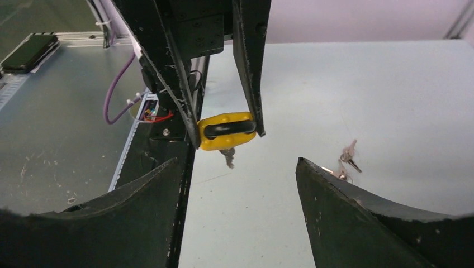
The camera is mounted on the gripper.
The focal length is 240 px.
how much left or right till im lined up with the yellow OPEL padlock
Report lengths in cm. Relative to the jaws, the side-to-side position of the yellow OPEL padlock is 0.8 centimetres to the left.
Estimate the distance between the camera and the yellow OPEL padlock. Report lengths in cm. Relative to the camera, the yellow OPEL padlock sits at a depth of 17.6 centimetres.
